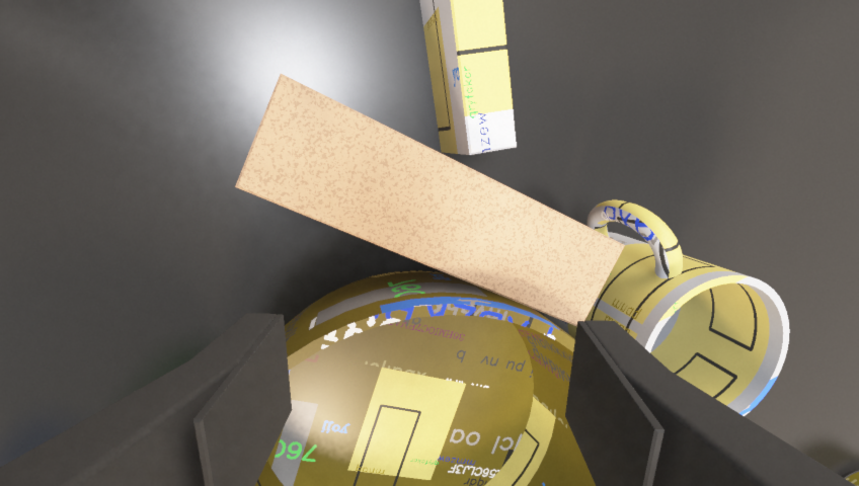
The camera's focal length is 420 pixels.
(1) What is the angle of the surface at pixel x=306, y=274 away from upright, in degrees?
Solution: 90
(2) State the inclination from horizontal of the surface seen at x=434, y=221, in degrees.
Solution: 0
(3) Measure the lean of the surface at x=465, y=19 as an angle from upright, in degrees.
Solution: 90
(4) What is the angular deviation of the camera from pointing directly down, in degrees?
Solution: 18
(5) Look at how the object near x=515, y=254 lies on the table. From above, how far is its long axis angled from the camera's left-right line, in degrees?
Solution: 26
